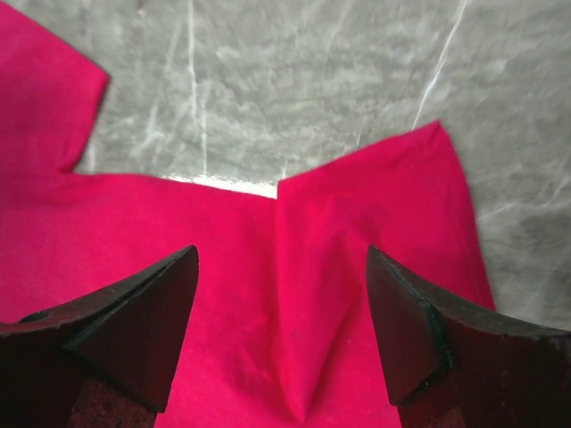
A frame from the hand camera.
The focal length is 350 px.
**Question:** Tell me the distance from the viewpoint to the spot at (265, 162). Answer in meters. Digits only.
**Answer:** 0.262

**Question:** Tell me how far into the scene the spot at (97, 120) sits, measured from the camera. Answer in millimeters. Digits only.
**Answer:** 300

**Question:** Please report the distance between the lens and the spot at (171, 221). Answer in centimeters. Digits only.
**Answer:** 27.9

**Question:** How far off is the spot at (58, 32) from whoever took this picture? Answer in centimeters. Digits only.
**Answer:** 31.1

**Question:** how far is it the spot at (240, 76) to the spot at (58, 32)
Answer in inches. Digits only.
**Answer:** 7.3

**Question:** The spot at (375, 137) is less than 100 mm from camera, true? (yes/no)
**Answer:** No.

